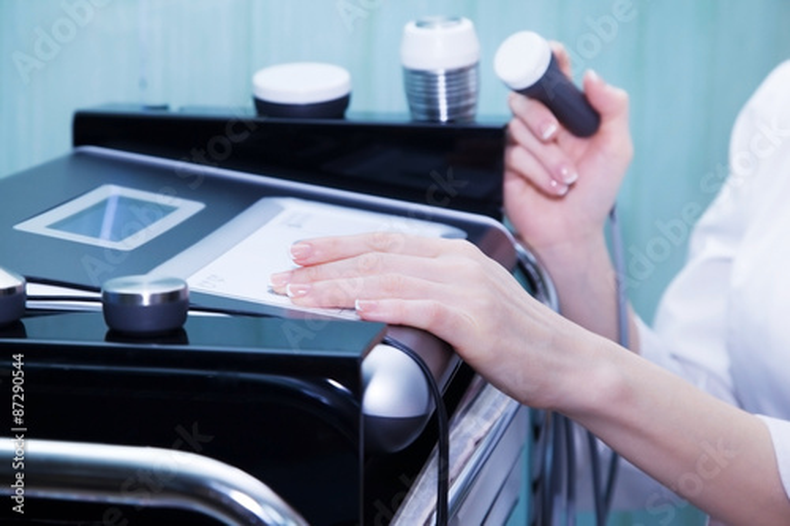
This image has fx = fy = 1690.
Estimate the distance from the camera to the chrome ribbed cylinder at pixel (441,68). In mm, please. Roughly is fine. Just the number.
1243
is the chrome ribbed cylinder at pixel (441,68) thinner than 100 millimeters across
Write 1 for yes and 0 for no.
1
How far does the digital display screen at pixel (112,217) lie from the point of view of this shot? In mm, please. Roughly is fine. Just the number.
1081
How far is the chrome ribbed cylinder at pixel (441,68) away from the digital display screen at pixel (112,217)? In mm, please. Roughly is fine. Just the number.
292
